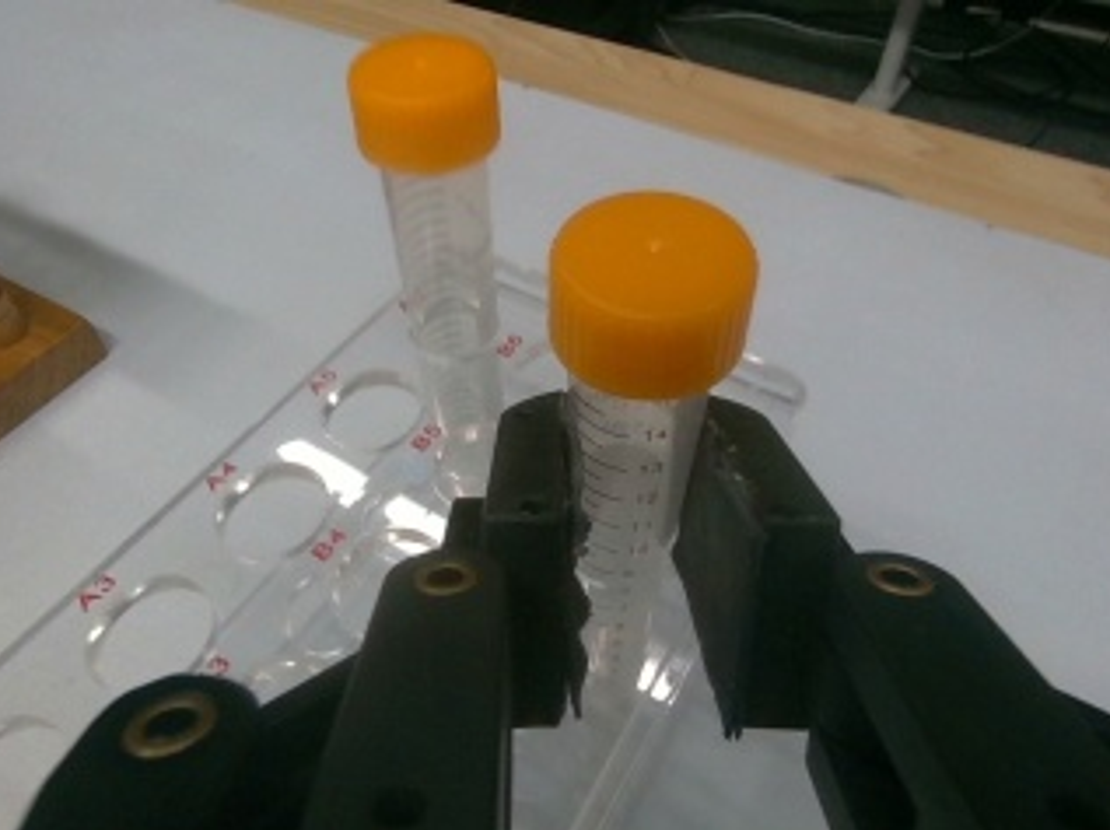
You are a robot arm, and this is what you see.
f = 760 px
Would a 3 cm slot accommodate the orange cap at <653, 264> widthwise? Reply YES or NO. YES
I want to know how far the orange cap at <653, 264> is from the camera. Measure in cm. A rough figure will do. 6 cm
